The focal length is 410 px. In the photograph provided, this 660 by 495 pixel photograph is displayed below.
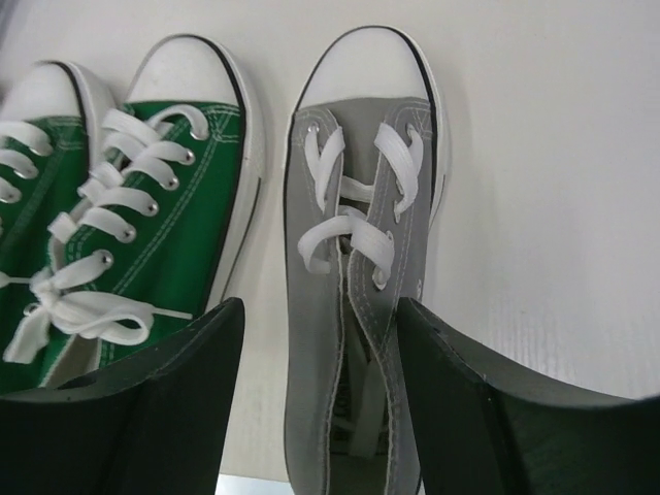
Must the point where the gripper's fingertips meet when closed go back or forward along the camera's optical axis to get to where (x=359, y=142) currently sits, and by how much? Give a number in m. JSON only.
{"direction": "forward", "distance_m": 0.041}

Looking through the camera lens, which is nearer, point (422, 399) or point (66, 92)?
point (422, 399)

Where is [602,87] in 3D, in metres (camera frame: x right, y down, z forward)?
(0.154, -0.093, 0.225)

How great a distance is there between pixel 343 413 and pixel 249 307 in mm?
96

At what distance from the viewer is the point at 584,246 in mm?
205

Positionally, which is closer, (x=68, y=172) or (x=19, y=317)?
(x=19, y=317)

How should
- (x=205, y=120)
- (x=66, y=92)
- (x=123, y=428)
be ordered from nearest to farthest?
(x=123, y=428)
(x=205, y=120)
(x=66, y=92)

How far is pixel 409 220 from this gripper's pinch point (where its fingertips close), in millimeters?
50

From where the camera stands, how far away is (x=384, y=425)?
0.150 meters

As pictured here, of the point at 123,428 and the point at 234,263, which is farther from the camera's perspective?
the point at 234,263

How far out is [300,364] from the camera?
175 millimetres

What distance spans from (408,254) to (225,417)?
0.088 meters

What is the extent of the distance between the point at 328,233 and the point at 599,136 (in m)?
0.172

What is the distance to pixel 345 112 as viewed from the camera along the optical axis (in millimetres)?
203

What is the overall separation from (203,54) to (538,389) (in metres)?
0.245

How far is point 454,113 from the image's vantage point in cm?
23.8

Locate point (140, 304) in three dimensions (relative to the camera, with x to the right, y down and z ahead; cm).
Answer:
(-8.5, 2.4, 18.0)

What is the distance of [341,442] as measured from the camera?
0.508 ft

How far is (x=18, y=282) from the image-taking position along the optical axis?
20.1cm

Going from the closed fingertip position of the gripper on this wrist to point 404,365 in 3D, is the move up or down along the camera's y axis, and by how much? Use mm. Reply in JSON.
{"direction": "down", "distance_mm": 19}

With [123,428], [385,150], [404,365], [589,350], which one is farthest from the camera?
[589,350]

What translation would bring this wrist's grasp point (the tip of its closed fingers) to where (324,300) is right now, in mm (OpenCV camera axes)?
(1, -1, 9)

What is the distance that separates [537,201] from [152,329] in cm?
20.5

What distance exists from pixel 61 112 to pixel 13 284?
0.360ft

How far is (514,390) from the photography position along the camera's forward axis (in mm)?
70

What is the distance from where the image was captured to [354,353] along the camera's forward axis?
0.510 ft

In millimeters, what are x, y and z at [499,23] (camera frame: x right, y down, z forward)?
(106, -142, 249)
